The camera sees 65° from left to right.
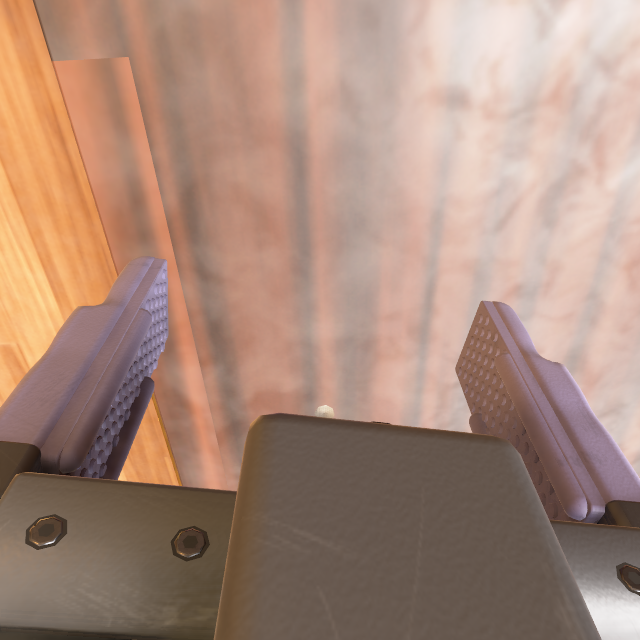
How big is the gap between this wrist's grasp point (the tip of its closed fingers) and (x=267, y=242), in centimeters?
14.5

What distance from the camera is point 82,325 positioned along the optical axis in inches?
4.46

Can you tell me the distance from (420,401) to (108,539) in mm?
316

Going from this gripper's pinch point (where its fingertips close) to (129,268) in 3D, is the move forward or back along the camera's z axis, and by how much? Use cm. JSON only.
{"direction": "back", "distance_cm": 2.1}

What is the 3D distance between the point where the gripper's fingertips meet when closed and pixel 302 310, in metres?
0.16

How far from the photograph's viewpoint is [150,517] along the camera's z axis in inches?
2.62

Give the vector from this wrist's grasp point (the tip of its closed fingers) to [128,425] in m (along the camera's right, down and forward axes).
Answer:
(-0.047, 0.026, -0.037)

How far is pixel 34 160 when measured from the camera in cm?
103.7

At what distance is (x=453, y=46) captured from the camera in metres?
0.24

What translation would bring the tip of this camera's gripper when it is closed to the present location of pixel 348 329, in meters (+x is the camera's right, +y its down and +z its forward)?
(0.018, 0.007, 0.169)

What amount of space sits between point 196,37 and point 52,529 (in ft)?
0.77

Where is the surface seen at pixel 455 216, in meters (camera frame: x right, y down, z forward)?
(0.077, -0.059, 0.285)

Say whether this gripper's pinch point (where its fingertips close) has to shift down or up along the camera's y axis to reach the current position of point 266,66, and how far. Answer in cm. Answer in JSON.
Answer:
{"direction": "up", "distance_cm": 12.2}

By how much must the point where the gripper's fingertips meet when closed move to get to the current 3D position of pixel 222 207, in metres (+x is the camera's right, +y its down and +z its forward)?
(-0.055, -0.062, 0.123)

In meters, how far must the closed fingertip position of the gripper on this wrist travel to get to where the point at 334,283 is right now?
0.15

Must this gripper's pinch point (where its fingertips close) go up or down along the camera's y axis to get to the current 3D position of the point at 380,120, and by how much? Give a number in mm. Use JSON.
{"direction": "up", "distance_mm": 101}

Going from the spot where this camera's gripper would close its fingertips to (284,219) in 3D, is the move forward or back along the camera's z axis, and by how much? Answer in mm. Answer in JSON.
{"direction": "forward", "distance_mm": 127}

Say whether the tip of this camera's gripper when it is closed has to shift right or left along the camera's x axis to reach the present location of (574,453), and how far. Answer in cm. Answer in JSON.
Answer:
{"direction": "right", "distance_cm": 5.2}

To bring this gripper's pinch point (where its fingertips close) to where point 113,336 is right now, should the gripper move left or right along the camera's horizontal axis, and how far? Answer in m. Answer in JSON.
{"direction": "left", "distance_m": 0.047}

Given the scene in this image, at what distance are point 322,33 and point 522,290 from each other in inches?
7.35
